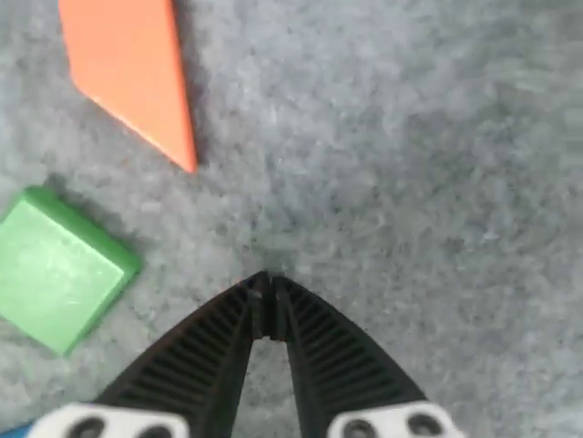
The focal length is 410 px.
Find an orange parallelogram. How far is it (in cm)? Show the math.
Position in the image: (132, 73)
Endpoints: (82, 92), (184, 77)
Size in pixels = sqrt((184 - 82)^2 + (92 - 77)^2) = 103 px
Actual size ≈ 2.5 cm
Distance from the camera = focal length * actual size / size in pixels = 410 * 2.5 / 103 = 10.0 cm
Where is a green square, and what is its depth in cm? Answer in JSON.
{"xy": [59, 270], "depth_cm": 11.1}
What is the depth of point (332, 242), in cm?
12.2
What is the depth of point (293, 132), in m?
0.115
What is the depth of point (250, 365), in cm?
13.0
